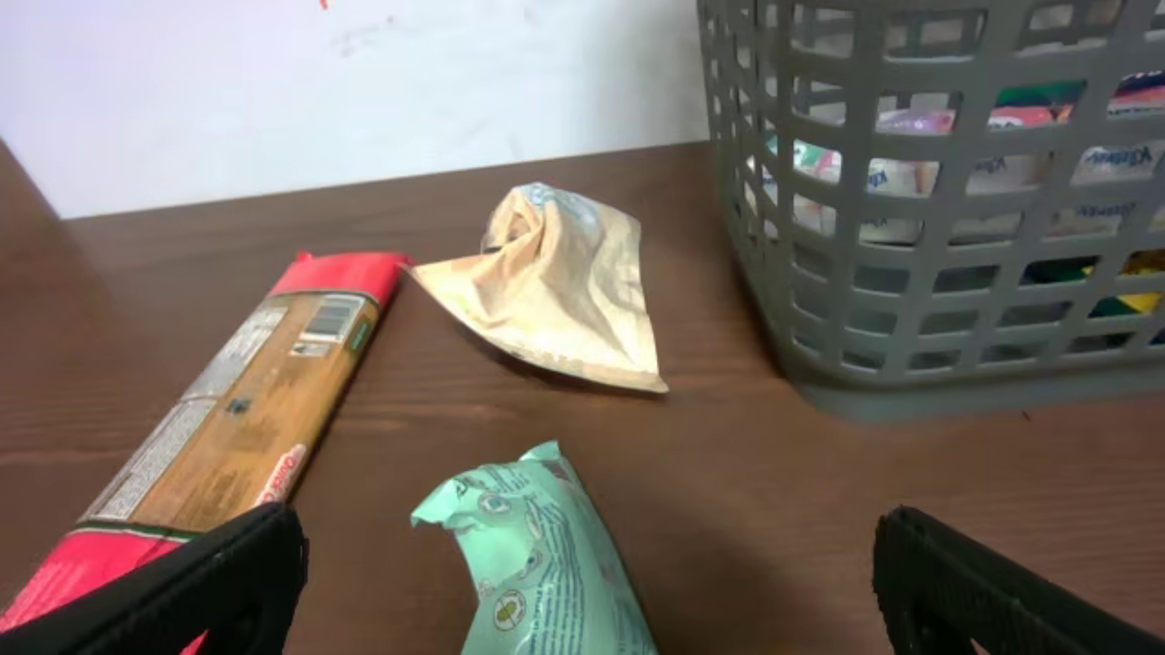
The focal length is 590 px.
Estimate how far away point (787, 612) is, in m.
0.23
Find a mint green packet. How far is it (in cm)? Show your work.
Pixel: (516, 510)
Opposite edges: (479, 594), (613, 542)
Size in the image = sqrt((613 - 479)**2 + (594 - 542)**2) = 144 px
Physical size ~ 5.5 cm
Distance from the camera = focal length * physical size / size in the image = 590 * 5.5 / 144 = 22.5 cm
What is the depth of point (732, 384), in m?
0.34
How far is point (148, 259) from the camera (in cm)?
53.6
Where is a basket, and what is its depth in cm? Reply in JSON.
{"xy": [956, 290], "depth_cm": 24.1}
